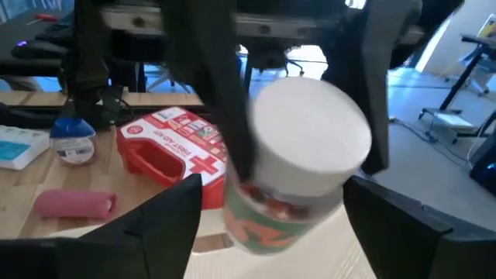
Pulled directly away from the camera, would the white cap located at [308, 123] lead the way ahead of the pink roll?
No
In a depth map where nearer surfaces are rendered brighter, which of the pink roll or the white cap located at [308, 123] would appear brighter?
The white cap
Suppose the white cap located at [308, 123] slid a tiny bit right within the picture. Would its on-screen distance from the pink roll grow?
Yes
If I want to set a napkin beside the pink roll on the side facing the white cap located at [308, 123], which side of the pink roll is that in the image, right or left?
Right
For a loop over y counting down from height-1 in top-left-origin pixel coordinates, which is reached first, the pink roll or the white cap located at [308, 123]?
The pink roll
